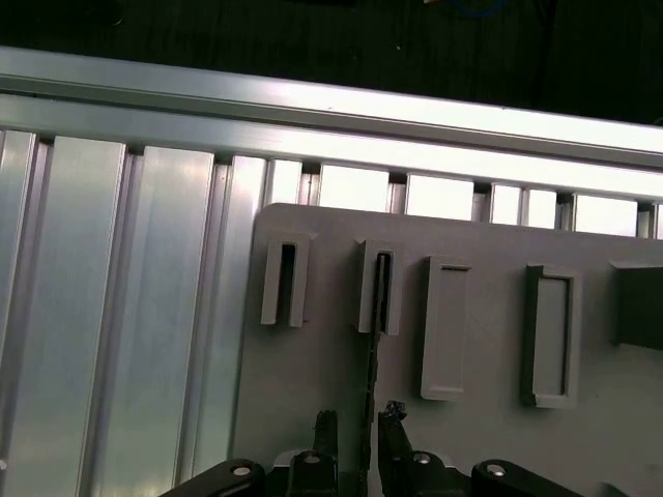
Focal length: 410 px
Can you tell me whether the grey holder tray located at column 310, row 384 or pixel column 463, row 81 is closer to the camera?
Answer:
grey holder tray located at column 310, row 384
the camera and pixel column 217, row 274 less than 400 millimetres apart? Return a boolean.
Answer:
true
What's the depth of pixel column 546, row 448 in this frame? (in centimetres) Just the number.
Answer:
17.7
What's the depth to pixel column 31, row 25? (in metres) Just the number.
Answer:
0.945
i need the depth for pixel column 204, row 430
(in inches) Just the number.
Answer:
6.9
